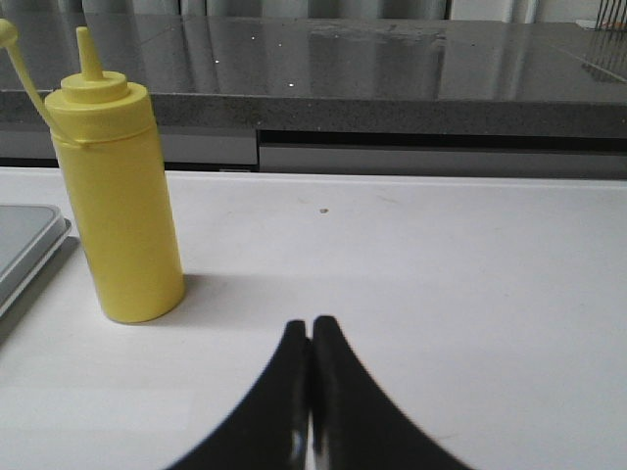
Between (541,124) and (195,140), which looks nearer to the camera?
(541,124)

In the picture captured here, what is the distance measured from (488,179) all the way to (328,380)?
537 millimetres

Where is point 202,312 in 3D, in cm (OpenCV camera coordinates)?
(-8.2, 6.8, 36.7)

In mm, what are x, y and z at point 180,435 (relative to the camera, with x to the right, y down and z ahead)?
(-74, 121, 277)

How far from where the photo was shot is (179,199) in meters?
0.530

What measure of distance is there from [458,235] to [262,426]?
0.424 meters

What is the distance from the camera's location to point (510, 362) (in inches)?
12.83

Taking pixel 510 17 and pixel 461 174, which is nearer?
pixel 461 174

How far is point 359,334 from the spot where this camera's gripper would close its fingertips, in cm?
24.0

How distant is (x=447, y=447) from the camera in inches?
10.66

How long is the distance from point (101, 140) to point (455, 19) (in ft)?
3.166

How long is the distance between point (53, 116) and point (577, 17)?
110.6cm

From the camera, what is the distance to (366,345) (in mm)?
339

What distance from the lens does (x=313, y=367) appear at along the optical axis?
90mm

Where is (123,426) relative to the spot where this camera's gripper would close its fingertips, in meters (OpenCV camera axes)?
(-0.111, 0.085, 0.165)

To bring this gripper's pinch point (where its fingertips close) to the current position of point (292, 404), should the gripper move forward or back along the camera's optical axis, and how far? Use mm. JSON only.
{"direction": "back", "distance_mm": 40}

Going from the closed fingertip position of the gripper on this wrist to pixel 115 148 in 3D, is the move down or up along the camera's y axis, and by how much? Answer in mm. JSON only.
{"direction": "up", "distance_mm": 77}

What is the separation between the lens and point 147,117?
0.301 meters

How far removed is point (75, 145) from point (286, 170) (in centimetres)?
33.6

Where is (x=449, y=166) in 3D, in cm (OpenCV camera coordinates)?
(16.8, -6.9, 58.5)

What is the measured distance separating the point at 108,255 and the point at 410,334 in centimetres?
21.6

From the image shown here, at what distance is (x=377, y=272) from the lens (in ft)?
1.361

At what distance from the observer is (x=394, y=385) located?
0.309 metres

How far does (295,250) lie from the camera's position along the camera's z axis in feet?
1.460

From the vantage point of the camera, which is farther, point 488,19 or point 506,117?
point 488,19

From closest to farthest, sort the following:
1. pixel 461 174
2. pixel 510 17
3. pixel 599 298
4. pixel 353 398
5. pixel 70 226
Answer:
1. pixel 353 398
2. pixel 599 298
3. pixel 70 226
4. pixel 461 174
5. pixel 510 17

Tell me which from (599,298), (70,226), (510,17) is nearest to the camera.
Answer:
(599,298)
